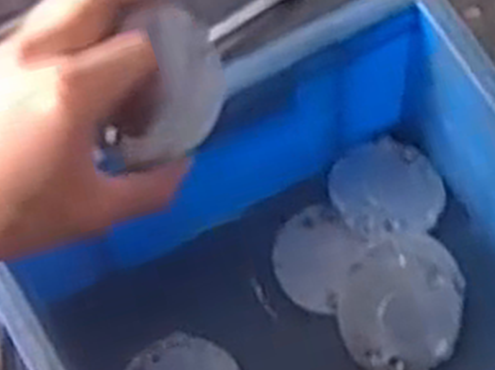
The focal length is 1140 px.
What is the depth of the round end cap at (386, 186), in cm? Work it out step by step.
Endpoints: (327, 188), (446, 188)
Real size ≈ 7.6 cm
Size in the image = 446 − 327 = 119 px
Distance = focal length × real size / size in the image = 1140 × 7.6 / 119 = 72.8 cm
